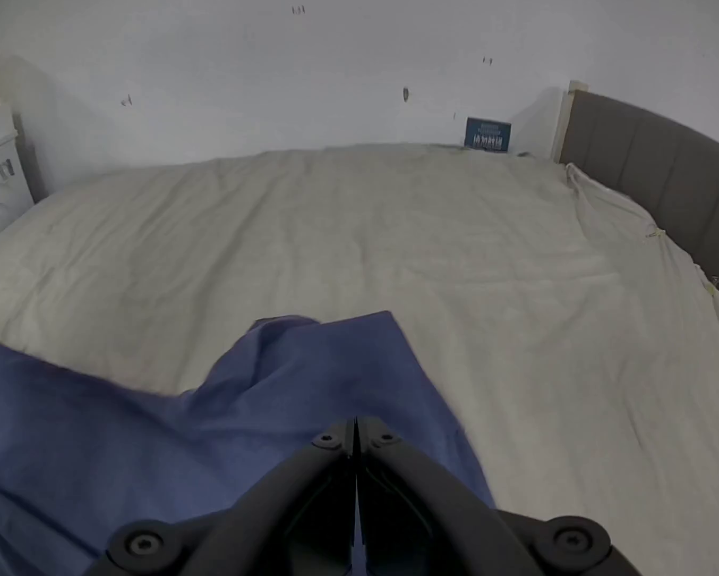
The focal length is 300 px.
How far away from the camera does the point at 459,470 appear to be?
19.0cm

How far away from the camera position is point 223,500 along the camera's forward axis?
0.170m

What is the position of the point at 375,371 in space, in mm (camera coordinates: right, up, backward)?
(14, -72, -254)

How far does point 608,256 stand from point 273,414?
55.8 centimetres

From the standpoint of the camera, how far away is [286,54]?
0.732m

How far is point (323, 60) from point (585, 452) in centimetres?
106.2

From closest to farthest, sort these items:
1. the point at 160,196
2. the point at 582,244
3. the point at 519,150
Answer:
the point at 582,244 < the point at 160,196 < the point at 519,150

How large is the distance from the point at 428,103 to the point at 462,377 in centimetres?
92.5

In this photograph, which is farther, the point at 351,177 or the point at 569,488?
the point at 351,177

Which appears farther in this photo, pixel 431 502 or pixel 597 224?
pixel 597 224

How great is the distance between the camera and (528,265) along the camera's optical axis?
385mm

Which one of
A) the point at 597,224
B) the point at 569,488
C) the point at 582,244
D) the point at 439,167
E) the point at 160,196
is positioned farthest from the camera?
the point at 439,167

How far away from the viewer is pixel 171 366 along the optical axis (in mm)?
257

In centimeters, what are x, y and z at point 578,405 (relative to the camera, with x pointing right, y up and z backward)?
(21.0, -11.3, -22.7)

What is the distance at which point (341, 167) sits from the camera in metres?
0.691

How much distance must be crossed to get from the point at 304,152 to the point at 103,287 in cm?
65.6

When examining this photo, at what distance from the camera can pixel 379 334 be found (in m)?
0.282

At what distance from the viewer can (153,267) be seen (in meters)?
0.376

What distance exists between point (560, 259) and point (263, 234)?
0.461 meters

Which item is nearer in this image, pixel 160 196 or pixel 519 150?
pixel 160 196

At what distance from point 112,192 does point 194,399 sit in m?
0.820

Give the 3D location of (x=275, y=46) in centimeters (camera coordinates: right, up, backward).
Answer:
(-25.9, 73.9, -71.0)

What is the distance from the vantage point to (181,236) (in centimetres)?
43.9
